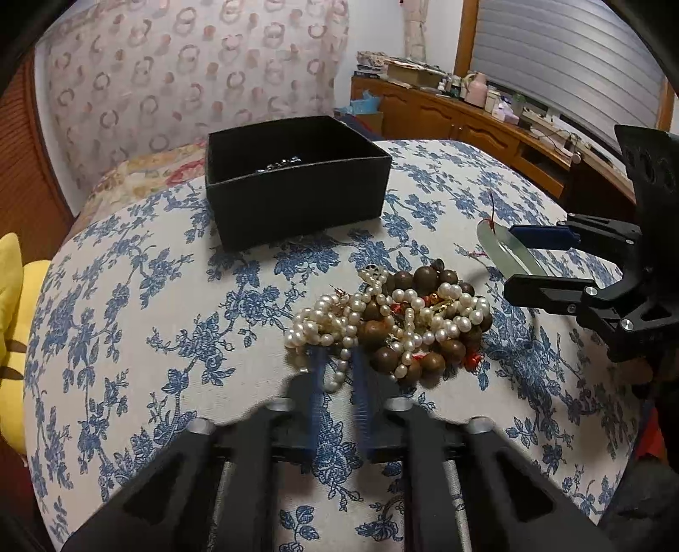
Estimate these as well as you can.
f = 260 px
How far away does the wooden sideboard at 467,123 sit from the point where this was shot (m)? A rough figure will do.

About 1.10 meters.

Say the depth of point 211,394. (in m) A rough figure will do.

About 0.11 meters.

From this vantage point, how far off is the black open box at 297,187 (m)? A rough figure will do.

About 0.16 meters.

